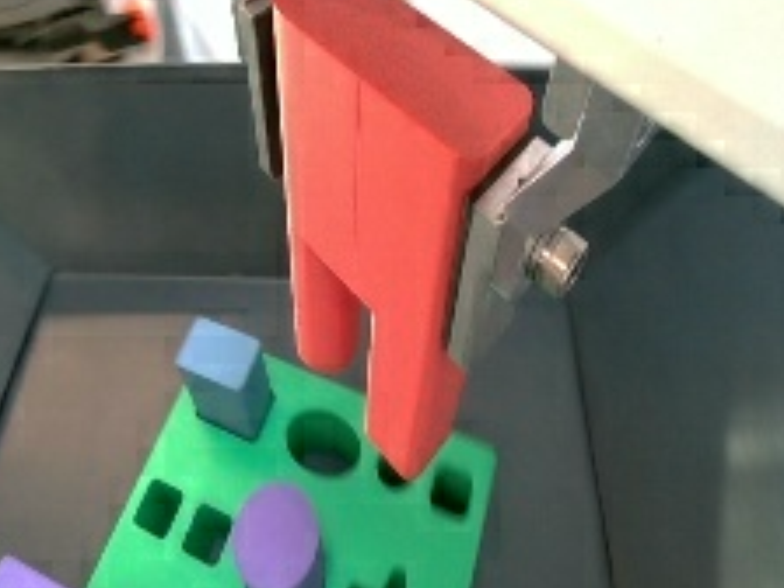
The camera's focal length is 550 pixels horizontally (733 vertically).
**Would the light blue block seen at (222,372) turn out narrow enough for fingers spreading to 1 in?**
Nope.

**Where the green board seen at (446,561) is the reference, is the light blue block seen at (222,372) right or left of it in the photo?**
left

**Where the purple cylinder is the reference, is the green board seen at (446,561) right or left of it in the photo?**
right

